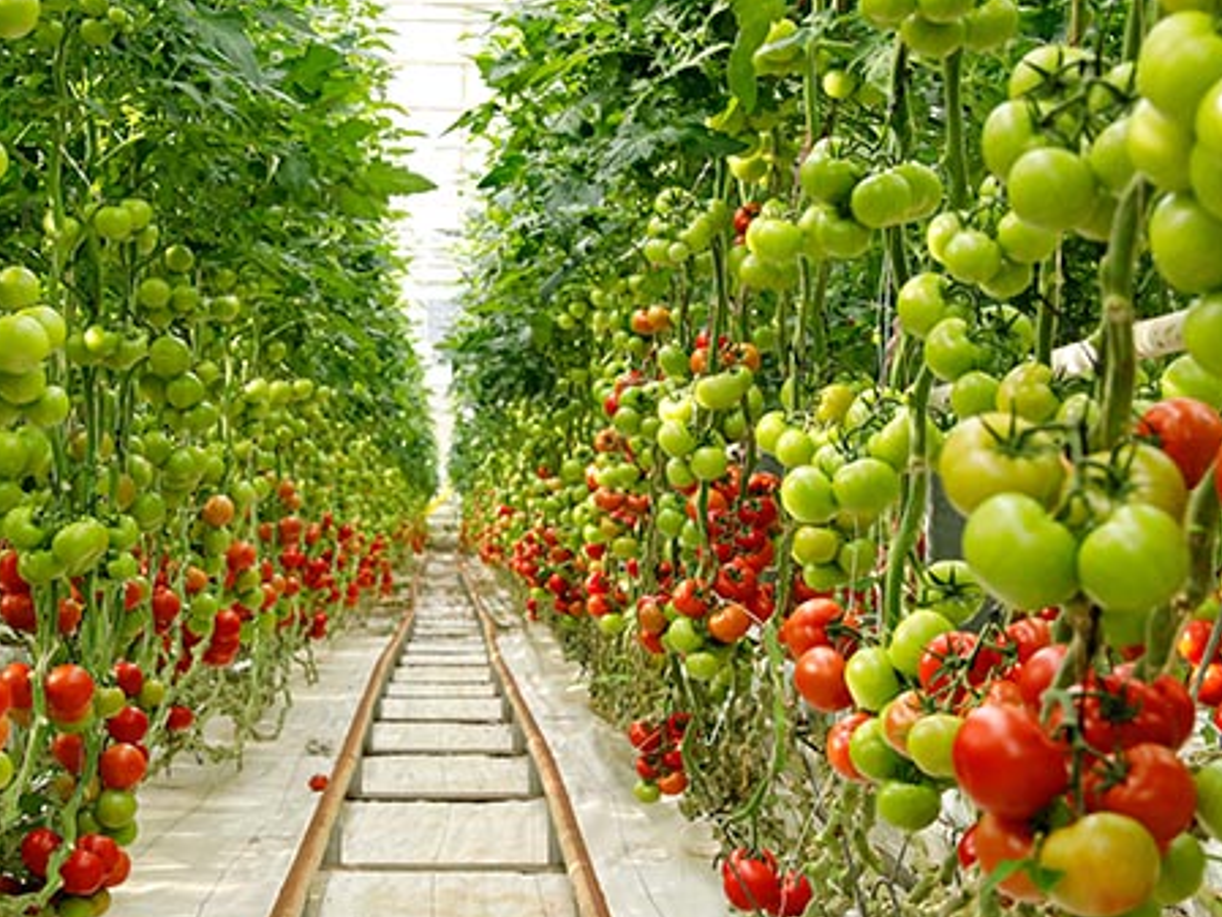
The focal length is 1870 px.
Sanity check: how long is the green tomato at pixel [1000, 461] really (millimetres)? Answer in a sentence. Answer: The object referred to as the green tomato at pixel [1000, 461] is roughly 70 millimetres long.
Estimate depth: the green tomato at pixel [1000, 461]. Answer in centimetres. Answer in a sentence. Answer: The green tomato at pixel [1000, 461] appears at a camera distance of 103.5 centimetres.
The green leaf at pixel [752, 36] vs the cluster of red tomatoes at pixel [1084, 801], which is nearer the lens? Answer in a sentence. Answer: Comparing the green leaf at pixel [752, 36] and the cluster of red tomatoes at pixel [1084, 801], the smaller distance from the camera belongs to the cluster of red tomatoes.
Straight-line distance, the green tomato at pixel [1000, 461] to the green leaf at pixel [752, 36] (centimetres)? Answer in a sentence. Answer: The green leaf at pixel [752, 36] lies at a distance from the green tomato at pixel [1000, 461] of about 136.6 centimetres.
